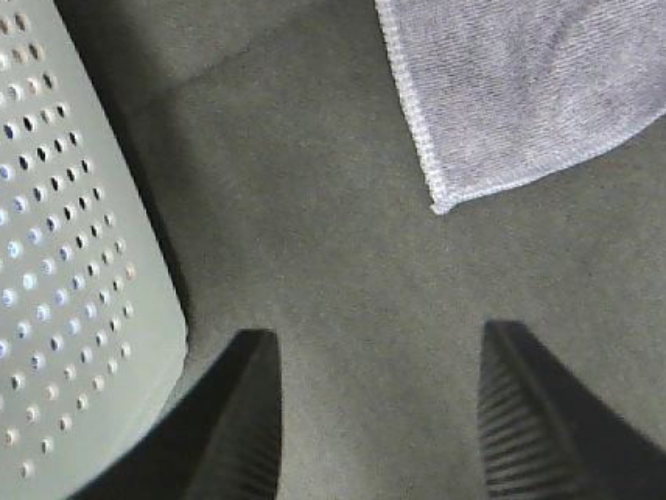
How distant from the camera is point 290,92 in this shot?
0.290m

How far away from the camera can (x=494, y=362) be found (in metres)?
0.108

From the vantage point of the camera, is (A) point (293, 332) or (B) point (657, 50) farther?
(A) point (293, 332)

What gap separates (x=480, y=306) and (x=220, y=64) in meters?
0.139

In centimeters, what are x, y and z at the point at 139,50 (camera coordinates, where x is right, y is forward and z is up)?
(-7.5, 29.7, 7.7)

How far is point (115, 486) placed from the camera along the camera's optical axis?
0.260 ft

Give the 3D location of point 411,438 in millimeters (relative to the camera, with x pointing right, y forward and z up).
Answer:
(34, 337, -80)

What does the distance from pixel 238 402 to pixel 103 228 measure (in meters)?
0.200

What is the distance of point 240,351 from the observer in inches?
4.31

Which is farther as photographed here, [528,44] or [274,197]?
[274,197]

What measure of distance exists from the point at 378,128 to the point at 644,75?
9.6cm

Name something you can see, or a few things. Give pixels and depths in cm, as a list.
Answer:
- grey perforated metal panel [3, 245]: 23.0 cm

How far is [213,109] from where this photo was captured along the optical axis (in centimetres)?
30.0

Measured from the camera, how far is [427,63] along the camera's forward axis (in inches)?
10.70

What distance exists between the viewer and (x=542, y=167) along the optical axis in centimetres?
27.8

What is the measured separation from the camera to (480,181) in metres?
0.284

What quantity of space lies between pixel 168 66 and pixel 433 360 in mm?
159

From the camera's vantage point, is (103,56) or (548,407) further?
(103,56)
